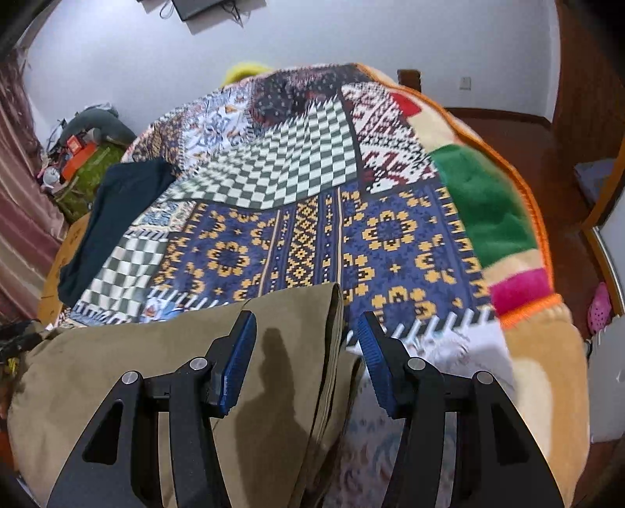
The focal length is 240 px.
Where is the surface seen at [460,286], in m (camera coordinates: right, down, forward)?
(0.093, 0.016, 0.122)

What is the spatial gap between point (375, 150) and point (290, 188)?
0.352 feet

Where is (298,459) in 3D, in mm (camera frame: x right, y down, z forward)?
(-3, 100, 90)

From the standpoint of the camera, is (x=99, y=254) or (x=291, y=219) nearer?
(x=291, y=219)

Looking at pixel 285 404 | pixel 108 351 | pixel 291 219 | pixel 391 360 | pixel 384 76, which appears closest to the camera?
pixel 391 360

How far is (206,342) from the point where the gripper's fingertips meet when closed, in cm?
7.7

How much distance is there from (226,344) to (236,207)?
0.705 feet

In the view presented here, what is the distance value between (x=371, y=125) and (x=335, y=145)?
0.054 m

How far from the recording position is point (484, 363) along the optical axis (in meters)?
0.083

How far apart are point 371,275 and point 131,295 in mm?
223

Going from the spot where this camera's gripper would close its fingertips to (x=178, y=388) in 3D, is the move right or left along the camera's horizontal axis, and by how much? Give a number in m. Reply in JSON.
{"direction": "left", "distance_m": 0.041}

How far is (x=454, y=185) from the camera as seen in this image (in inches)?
6.62

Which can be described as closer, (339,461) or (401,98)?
(339,461)

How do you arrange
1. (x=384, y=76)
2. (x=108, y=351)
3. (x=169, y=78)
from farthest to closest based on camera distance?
(x=169, y=78) > (x=384, y=76) > (x=108, y=351)

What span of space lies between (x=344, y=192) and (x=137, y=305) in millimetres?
231

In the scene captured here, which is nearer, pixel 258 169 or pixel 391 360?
pixel 391 360

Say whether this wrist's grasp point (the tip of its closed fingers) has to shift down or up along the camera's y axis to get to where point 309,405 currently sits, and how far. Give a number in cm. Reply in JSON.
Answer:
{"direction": "down", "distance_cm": 3.9}

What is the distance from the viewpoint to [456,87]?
3.186 feet

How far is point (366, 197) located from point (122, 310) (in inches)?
10.31

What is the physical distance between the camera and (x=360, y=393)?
4.37 inches

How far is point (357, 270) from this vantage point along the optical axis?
0.557ft

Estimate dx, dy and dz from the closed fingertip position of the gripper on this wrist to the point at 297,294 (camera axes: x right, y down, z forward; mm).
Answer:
(-6, -15, 14)

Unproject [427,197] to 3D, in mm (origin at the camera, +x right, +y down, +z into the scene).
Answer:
(99, -50, 174)

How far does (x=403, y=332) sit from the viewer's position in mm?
123

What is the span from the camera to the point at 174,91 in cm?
101.2

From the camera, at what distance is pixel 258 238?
24.7cm

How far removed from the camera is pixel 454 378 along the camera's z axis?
63 millimetres
